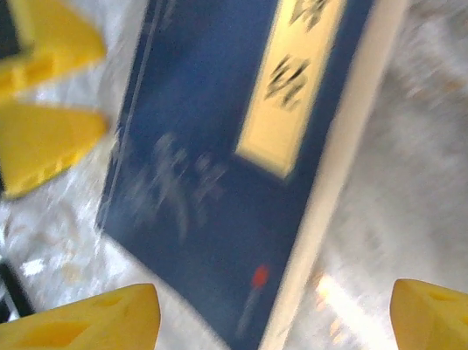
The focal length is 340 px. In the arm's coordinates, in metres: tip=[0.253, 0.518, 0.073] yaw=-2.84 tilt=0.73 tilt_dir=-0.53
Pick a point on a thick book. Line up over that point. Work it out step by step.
Thick book: pixel (263, 53)
Spot straight below the gripper: (339, 265)
Gap right in the image ≈ -0.021 m
Gap up in the image ≈ 0.084 m
Image right, in the arm's axes = (cos(yaw), sin(yaw)) = (cos(-2.84), sin(-2.84)) = (-0.955, -0.297)
Image up, in the arm's axes = (-sin(yaw), cos(yaw)) = (0.297, -0.955)
Move = gap right · image right + gap up · image up = -0.021 · (-0.955, -0.297) + 0.084 · (0.297, -0.955) = (0.045, -0.074) m
Target = tip + move = (0.253, 0.518) + (0.045, -0.074) = (0.298, 0.444) m
Length of the move = √(0.045² + (-0.074)²) = 0.087 m
Lined up to begin with (within 0.02 m)? 0.087 ≥ 0.02, so no
